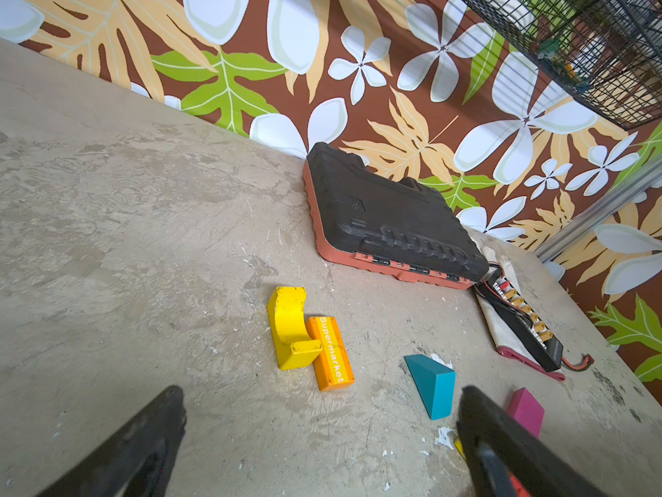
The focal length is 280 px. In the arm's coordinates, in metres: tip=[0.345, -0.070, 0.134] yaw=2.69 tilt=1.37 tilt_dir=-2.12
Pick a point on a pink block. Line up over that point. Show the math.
Pink block: pixel (526, 409)
Where the gripper would land: (228, 492)
Offset right in the picture ~ 0.307 m
Offset up in the picture ~ 0.088 m
Picture right, in the arm's axes = (cos(yaw), sin(yaw)) = (cos(2.69), sin(2.69)) = (-0.900, 0.436)
Picture up, in the arm's axes = (-sin(yaw), cos(yaw)) = (-0.436, -0.900)
Move = offset right * picture right + offset up * picture up = 0.307 * (-0.900, 0.436) + 0.088 * (-0.436, -0.900) = (-0.315, 0.055) m
Target = tip + move = (0.345, -0.070) + (-0.315, 0.055) = (0.030, -0.015) m
Distance to move = sqrt((-0.315)**2 + 0.055**2) = 0.320 m
Lined up before moving (within 0.02 m)? 0.320 >= 0.02, so no
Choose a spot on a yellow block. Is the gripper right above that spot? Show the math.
Yellow block: pixel (296, 349)
Where the gripper would land: (228, 492)
Offset right in the picture ~ 0.025 m
Offset up in the picture ~ 0.077 m
Picture right, in the arm's axes = (cos(yaw), sin(yaw)) = (cos(2.69), sin(2.69)) = (-0.900, 0.436)
Picture up, in the arm's axes = (-sin(yaw), cos(yaw)) = (-0.436, -0.900)
Move = offset right * picture right + offset up * picture up = 0.025 * (-0.900, 0.436) + 0.077 * (-0.436, -0.900) = (-0.056, -0.058) m
Target = tip + move = (0.345, -0.070) + (-0.056, -0.058) = (0.289, -0.128) m
Distance to move = sqrt((-0.056)**2 + (-0.058)**2) = 0.081 m
Lined up (within 0.02 m)? 0.081 >= 0.02, so no
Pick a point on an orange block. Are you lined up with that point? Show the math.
Orange block: pixel (332, 365)
Where the gripper would land: (228, 492)
Offset right in the picture ~ 0.064 m
Offset up in the picture ~ 0.081 m
Picture right, in the arm's axes = (cos(yaw), sin(yaw)) = (cos(2.69), sin(2.69)) = (-0.900, 0.436)
Picture up, in the arm's axes = (-sin(yaw), cos(yaw)) = (-0.436, -0.900)
Move = offset right * picture right + offset up * picture up = 0.064 * (-0.900, 0.436) + 0.081 * (-0.436, -0.900) = (-0.093, -0.045) m
Target = tip + move = (0.345, -0.070) + (-0.093, -0.045) = (0.252, -0.115) m
Distance to move = sqrt((-0.093)**2 + (-0.045)**2) = 0.103 m
Lined up (within 0.02 m)? 0.103 >= 0.02, so no
